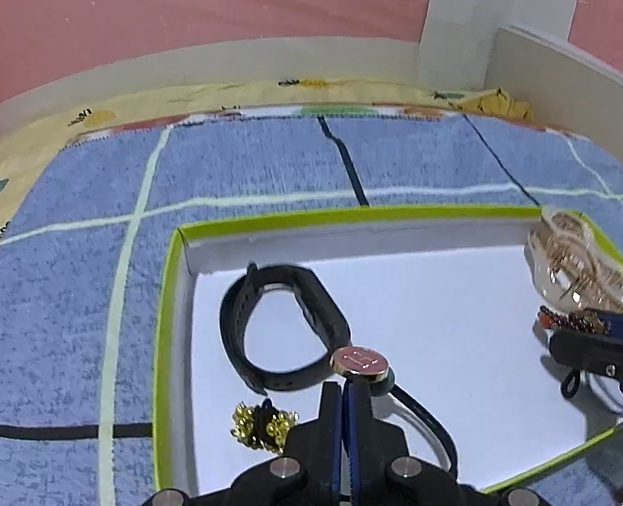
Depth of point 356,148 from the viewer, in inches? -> 12.4 inches.
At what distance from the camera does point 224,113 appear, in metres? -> 0.390 metres.
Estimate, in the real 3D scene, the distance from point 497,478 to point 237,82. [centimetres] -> 132.7 centimetres.
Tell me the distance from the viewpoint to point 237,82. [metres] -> 1.204 metres.
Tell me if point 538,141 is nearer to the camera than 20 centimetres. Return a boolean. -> False
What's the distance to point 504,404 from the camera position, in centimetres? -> 14.9 centimetres.
